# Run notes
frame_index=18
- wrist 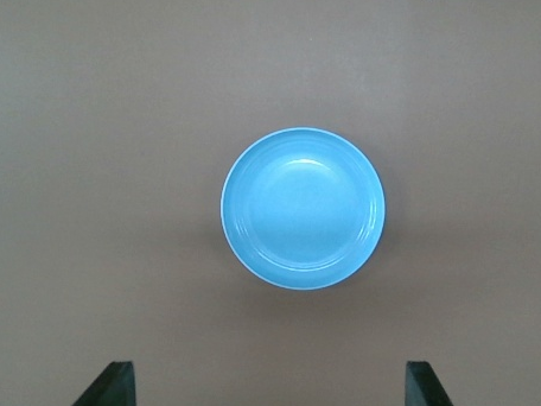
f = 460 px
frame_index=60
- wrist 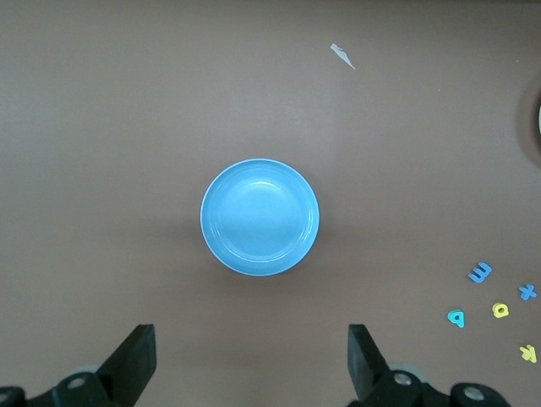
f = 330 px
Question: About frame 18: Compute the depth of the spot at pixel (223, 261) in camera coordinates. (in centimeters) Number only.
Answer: 59.4

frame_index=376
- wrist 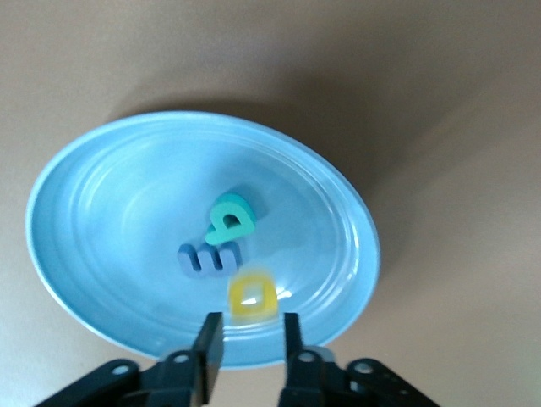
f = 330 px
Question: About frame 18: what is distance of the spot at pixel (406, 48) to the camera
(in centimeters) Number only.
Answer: 53.5

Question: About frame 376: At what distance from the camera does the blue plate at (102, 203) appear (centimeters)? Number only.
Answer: 18.3

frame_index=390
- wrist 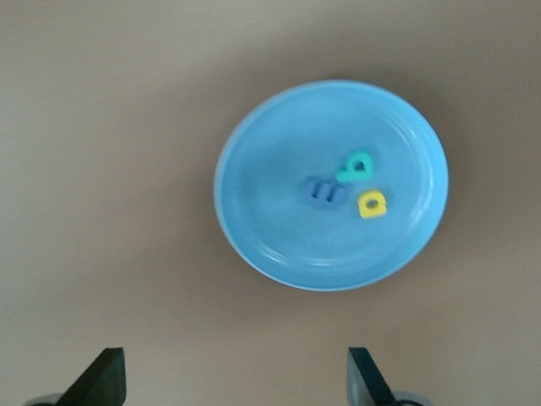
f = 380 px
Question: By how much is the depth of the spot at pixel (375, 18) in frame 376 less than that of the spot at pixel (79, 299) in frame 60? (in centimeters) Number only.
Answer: 44.1

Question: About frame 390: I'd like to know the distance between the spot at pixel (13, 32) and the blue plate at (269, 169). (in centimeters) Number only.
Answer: 23.5

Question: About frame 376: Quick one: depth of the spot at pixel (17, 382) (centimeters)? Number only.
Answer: 30.5

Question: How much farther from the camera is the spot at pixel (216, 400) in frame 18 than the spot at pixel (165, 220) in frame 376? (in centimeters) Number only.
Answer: 43.1

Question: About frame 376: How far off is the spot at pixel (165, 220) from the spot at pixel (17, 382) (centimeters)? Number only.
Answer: 26.2

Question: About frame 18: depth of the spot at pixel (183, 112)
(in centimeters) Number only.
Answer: 57.3

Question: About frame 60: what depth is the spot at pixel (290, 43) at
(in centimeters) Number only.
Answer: 53.3

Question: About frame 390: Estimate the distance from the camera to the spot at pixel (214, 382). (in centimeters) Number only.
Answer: 46.3

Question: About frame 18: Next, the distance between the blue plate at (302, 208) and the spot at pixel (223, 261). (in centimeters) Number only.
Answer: 12.4

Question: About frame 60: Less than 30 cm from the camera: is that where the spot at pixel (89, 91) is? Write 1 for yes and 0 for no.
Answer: 0

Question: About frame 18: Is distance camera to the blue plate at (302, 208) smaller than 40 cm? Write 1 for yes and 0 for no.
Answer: 0

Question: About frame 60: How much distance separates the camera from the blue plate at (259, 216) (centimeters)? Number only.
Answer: 56.0

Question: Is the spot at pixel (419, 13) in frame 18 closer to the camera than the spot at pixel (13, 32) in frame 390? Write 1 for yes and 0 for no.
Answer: 0

